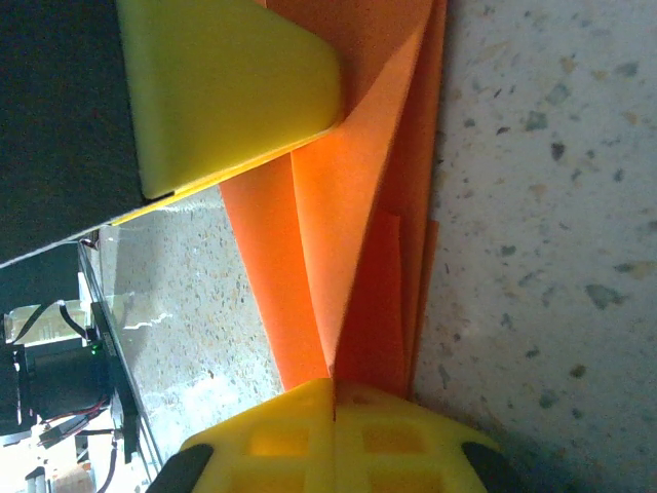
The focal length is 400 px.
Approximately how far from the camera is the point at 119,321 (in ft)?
1.252

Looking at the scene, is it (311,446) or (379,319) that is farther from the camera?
(379,319)

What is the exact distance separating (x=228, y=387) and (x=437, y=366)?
0.377ft

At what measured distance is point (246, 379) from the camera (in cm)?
15.1

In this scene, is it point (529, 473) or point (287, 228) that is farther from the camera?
point (287, 228)

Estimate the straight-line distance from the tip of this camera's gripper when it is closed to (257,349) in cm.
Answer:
5.7

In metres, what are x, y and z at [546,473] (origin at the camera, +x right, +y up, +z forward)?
(0.034, -0.035, 0.062)

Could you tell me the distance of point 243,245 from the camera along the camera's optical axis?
13.0 centimetres

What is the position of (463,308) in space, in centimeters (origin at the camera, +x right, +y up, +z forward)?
(2.4, -1.0, 7.2)

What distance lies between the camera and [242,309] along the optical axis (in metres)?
0.150

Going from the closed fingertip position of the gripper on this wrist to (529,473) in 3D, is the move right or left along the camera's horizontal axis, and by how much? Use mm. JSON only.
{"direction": "right", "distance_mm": 31}

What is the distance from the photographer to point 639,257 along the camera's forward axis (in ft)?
0.166

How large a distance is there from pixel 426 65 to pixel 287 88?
25 millimetres

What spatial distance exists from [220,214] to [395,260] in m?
0.099

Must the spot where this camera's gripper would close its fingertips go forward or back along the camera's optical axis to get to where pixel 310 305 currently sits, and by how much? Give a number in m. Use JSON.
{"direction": "forward", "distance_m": 0.017}

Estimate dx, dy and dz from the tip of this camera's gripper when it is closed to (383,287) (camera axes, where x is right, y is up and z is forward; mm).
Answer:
(10, 27, -9)

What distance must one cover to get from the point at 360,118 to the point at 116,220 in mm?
49

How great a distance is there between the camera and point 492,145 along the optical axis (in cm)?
6.6

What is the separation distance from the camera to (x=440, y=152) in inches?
2.90

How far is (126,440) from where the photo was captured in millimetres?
351

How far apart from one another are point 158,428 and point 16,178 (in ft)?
0.889

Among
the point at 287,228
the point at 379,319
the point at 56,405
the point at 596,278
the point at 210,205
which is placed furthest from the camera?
the point at 56,405

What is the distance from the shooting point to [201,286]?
18.4cm

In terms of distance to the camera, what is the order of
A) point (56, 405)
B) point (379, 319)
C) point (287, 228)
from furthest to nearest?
point (56, 405), point (287, 228), point (379, 319)

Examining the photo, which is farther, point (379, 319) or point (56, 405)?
point (56, 405)

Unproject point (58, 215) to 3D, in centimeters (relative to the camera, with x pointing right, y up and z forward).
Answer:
(-4.3, 0.6, 6.2)

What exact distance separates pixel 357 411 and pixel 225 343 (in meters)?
0.106
